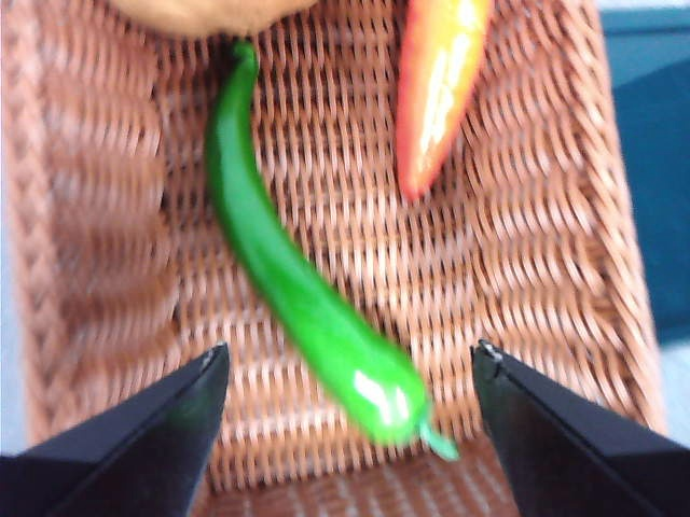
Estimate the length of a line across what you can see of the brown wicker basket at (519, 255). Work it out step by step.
Actual size: about 20.6 cm
Opposite edges: (15, 257), (638, 257)
Size in pixels = 638 - 15 = 623 px
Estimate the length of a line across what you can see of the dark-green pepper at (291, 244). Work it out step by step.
Actual size: about 15.1 cm
Opposite edges: (218, 100), (392, 443)
Size in pixels = sqrt((392 - 218)^2 + (443 - 100)^2) = 385 px
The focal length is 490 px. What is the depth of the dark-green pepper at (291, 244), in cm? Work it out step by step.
Depth = focal length * actual size / size in pixels = 490 * 15.1 / 385 = 19.2 cm
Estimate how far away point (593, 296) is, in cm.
18.5
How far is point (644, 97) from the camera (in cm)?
25.5
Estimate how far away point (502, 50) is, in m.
0.21
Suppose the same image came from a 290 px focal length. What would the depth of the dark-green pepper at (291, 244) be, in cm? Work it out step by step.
Depth = focal length * actual size / size in pixels = 290 * 15.1 / 385 = 11.4 cm
